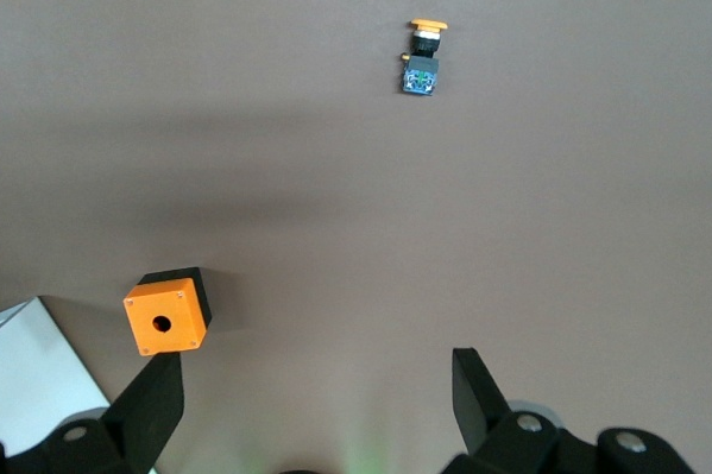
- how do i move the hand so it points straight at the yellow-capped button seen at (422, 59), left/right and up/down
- Right: 9.4 cm and up: 16.0 cm
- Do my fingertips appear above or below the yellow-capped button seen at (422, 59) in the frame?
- Below
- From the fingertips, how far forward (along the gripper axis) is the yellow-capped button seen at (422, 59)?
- ~34.5 cm
